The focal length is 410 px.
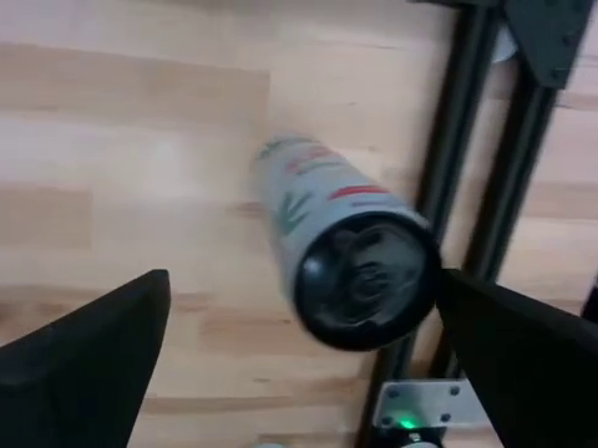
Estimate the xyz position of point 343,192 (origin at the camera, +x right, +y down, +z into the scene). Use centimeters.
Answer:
(1.7, -1.2, 15.6)

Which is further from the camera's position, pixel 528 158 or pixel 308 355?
pixel 308 355

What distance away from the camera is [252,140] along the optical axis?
26.9 centimetres

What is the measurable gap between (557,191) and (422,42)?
0.522 ft

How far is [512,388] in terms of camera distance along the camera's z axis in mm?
83

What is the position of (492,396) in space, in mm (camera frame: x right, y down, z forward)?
(41, 37, 89)

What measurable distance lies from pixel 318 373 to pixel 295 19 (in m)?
0.28

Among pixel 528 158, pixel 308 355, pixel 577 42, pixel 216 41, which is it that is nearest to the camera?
pixel 216 41

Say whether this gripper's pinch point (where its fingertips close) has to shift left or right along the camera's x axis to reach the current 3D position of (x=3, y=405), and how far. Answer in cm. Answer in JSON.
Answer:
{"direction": "left", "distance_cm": 4.0}

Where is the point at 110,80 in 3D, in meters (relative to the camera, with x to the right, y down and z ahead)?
(-0.116, -0.088, 0.240)

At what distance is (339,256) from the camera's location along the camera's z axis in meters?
0.14

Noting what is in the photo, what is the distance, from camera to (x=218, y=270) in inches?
11.84

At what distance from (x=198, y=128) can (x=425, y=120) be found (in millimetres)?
155

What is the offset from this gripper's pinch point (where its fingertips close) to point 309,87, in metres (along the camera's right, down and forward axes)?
(0.003, -0.106, 0.153)

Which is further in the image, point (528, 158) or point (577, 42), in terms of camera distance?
point (528, 158)

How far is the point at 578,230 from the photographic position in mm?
339

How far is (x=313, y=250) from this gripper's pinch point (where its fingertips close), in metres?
0.03

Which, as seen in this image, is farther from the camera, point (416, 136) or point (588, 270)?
point (588, 270)

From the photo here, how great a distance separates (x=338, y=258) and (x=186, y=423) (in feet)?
0.95

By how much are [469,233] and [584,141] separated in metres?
0.11

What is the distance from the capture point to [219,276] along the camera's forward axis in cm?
30.3

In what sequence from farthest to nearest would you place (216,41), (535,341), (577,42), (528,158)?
(528,158)
(577,42)
(216,41)
(535,341)

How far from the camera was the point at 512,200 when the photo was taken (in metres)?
0.30

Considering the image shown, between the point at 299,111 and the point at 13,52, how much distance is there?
17.5cm

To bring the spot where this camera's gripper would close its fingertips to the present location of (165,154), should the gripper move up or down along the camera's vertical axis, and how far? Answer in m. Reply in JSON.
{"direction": "up", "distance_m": 0.063}

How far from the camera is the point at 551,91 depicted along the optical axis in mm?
279

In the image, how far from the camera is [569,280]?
35.8 cm
